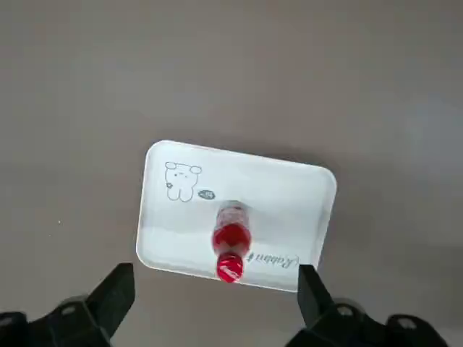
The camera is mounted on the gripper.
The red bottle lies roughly 0.182 m from the fingertips.
